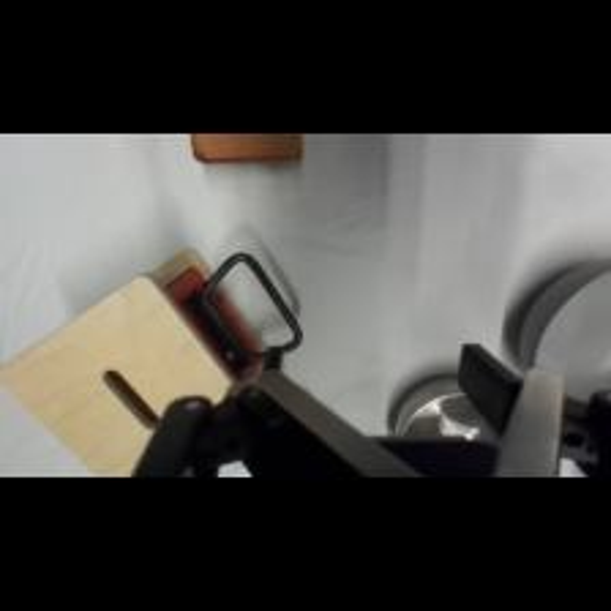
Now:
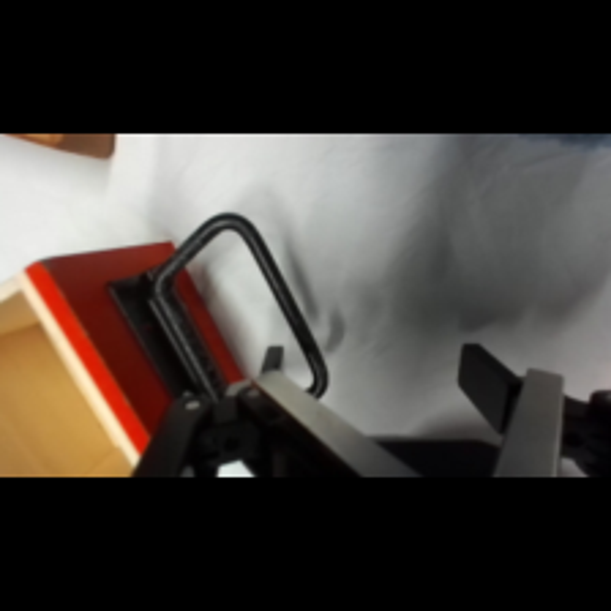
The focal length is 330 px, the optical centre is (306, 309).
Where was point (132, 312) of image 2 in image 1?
moved
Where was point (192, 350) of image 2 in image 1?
moved
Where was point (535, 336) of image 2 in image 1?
[574, 184]
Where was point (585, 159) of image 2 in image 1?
out of view
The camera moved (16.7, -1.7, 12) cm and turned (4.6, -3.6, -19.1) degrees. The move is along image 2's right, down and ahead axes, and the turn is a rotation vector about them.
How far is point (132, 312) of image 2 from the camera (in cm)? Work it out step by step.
In image 1: it moved, so can't triangulate
Depth ≈ 13.9 cm
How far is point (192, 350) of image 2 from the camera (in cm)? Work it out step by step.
In image 1: it moved, so can't triangulate
Depth ≈ 15.1 cm
